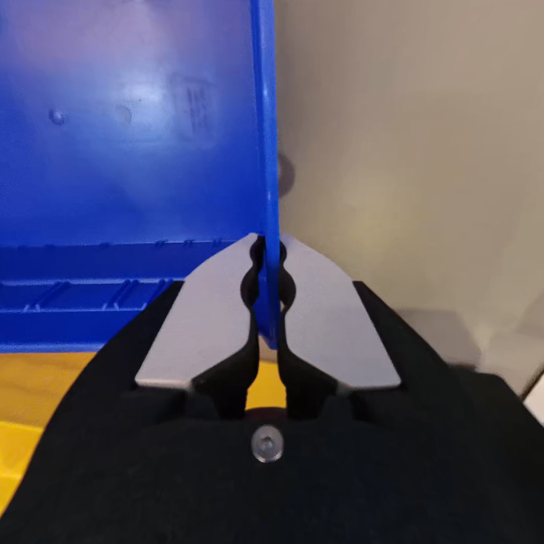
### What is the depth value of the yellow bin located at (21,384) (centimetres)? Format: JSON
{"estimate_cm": 19.9}

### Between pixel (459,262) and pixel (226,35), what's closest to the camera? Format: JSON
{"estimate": "pixel (226,35)"}

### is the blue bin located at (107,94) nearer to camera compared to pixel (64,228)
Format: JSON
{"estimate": true}

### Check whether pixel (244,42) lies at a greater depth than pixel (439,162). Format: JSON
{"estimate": false}

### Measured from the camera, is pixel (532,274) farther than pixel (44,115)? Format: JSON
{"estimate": true}

